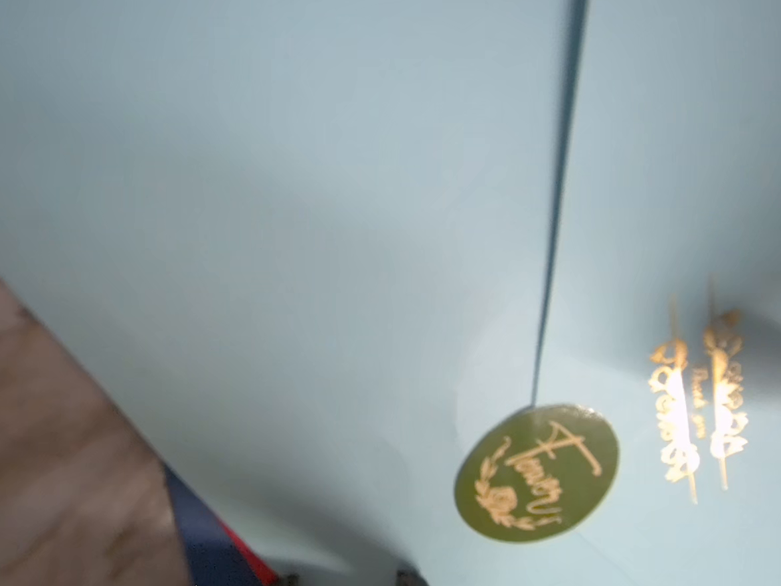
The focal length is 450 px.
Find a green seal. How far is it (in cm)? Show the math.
Position in the image: (536, 475)
Edges: (479, 532), (598, 413)
Size in pixels = √((598 − 479)² + (532 − 413)²) = 168 px
Physical size ≈ 3.3 cm
Distance from the camera = focal length × physical size / size in pixels = 450 × 3.3 / 168 = 8.8 cm
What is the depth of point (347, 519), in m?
0.09
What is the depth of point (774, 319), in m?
0.09
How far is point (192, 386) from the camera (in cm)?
6.8
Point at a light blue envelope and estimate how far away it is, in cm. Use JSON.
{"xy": [235, 140], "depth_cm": 5.3}
